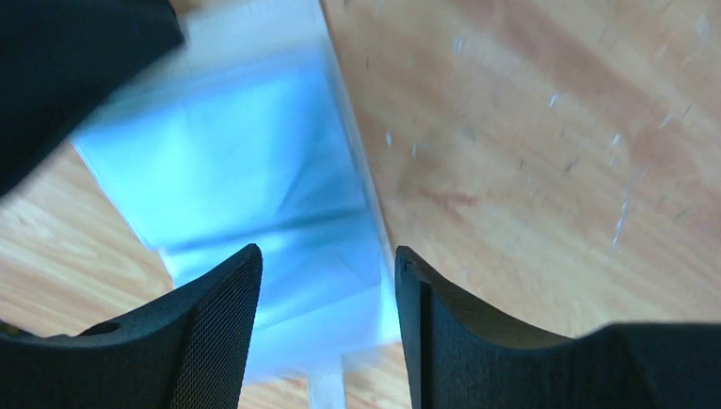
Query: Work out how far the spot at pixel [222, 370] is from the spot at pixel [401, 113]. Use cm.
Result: Best guess: 10.2 cm.
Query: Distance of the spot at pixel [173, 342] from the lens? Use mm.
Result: That's 69 mm.
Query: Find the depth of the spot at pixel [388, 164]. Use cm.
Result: About 15.9 cm.
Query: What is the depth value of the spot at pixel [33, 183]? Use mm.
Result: About 171 mm.
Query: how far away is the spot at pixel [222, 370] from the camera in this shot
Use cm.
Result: About 9.7 cm from the camera.
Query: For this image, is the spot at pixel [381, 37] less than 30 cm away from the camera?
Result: Yes
